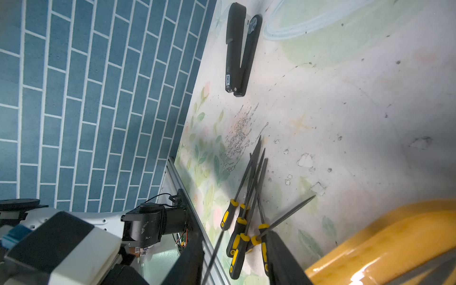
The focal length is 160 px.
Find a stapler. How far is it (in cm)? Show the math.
Location: (243, 29)
Opposite edges: (227, 47), (254, 53)
Span in the image = √((254 - 227)² + (53 - 47)²) = 28 px
Real span ≈ 5.6 cm
Depth = focal length · real span / span in the image = 160 · 5.6 / 28 = 32.0 cm
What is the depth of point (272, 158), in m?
0.252
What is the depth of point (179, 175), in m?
0.558
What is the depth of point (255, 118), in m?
0.295
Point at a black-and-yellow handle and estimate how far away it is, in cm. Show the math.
Location: (228, 216)
Opposite edges: (223, 230), (234, 200)
Span in the image = √((234 - 223)² + (230 - 200)²) = 32 px
Real span ≈ 6.0 cm
Depth = focal length · real span / span in the image = 160 · 6.0 / 32 = 30.0 cm
